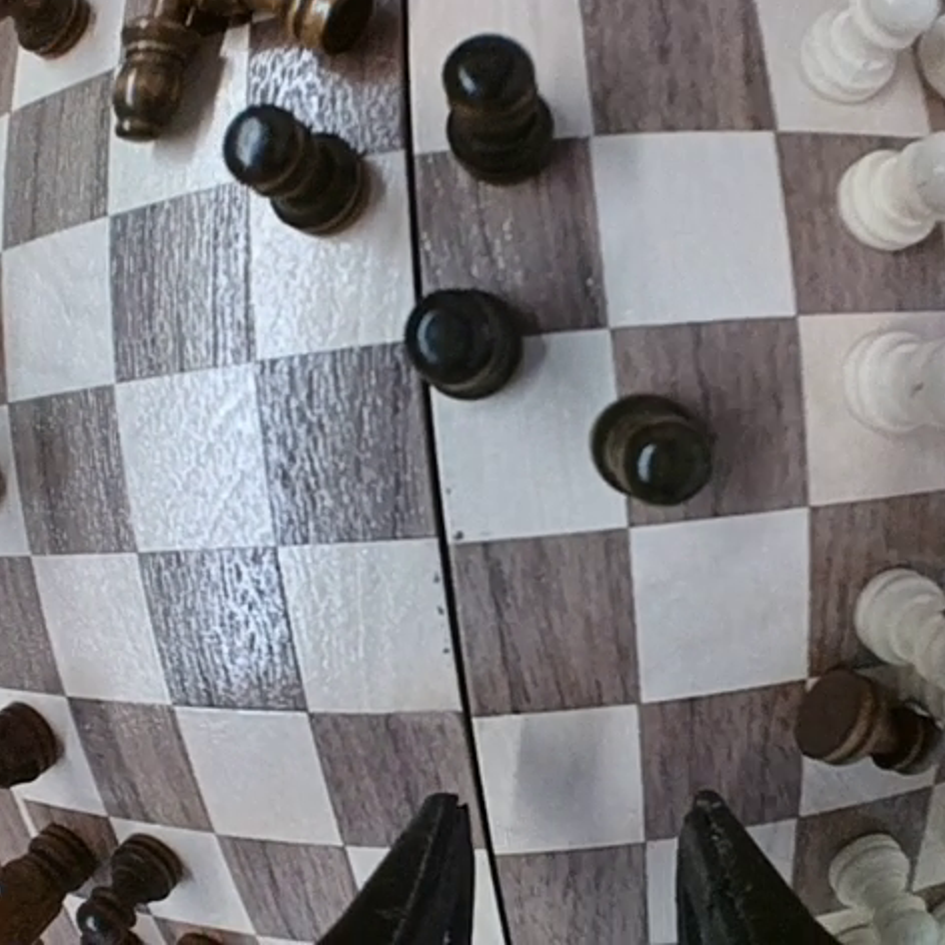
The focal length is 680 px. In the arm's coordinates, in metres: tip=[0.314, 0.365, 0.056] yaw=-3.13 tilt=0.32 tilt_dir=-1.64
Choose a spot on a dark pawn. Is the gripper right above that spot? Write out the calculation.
Dark pawn: at (501, 119)
Spot straight below the gripper: (570, 765)
Error right in the image ≈ -0.008 m
Error up in the image ≈ 0.097 m
Image right, in the arm's axes = (cos(yaw), sin(yaw)) = (cos(-3.13), sin(-3.13)) = (-1.000, -0.012)
Image up, in the arm's axes = (-sin(yaw), cos(yaw)) = (0.012, -1.000)
Move = error right · image right + error up · image up = -0.008 · (-1.000, -0.012) + 0.097 · (0.012, -1.000) = (0.009, -0.097) m
Target = tip + move = (0.314, 0.365) + (0.009, -0.097) = (0.323, 0.268) m
Distance to move = √(0.009² + (-0.097)²) = 0.097 m
Lined up (within 0.02 m)? 0.097 ≥ 0.02, so no
